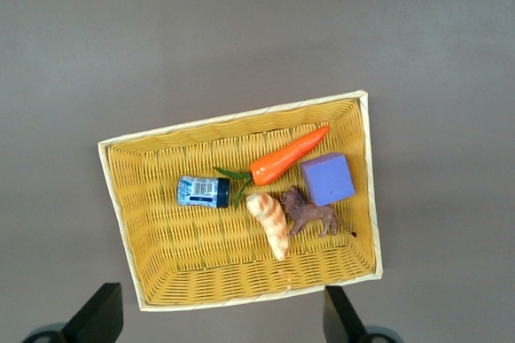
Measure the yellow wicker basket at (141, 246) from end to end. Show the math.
True size ≈ 38.4 cm
Edge pixels: (121, 232), (373, 183)
Size in pixels = √((373 − 121)² + (232 − 183)²) = 257 px
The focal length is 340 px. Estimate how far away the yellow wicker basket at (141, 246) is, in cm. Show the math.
Distance = focal length × true size / size in pixels = 340 × 38.4 / 257 = 50.8 cm
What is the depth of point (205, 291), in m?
0.560
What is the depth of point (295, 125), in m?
0.541
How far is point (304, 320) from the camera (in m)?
0.607
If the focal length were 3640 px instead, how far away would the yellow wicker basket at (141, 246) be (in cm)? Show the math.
Distance = focal length × true size / size in pixels = 3640 × 38.4 / 257 = 543.9 cm
